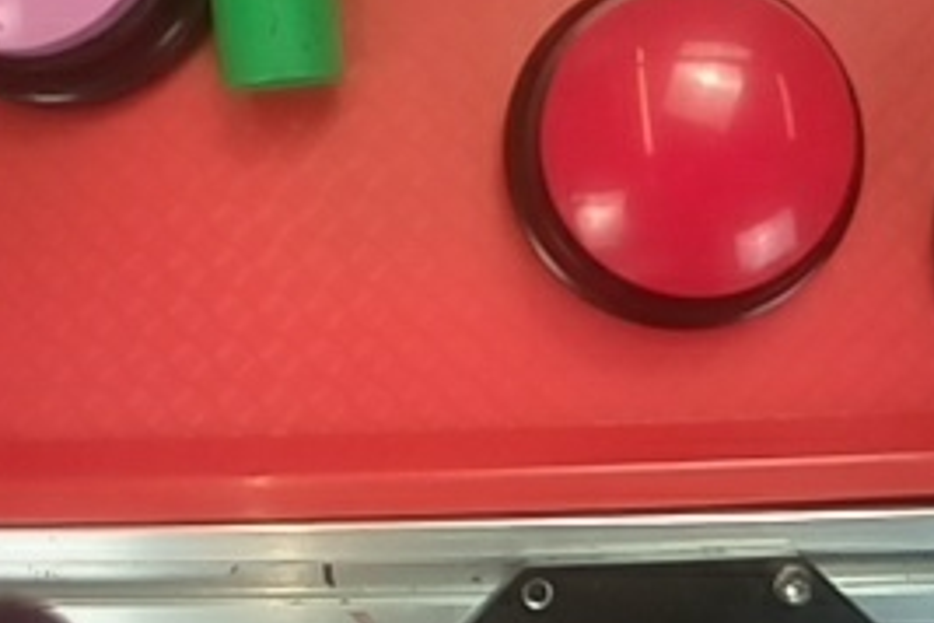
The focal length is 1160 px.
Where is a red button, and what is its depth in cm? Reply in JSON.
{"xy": [687, 145], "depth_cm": 25.8}
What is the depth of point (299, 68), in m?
0.261
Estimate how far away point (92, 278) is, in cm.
28.3
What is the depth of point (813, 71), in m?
0.264
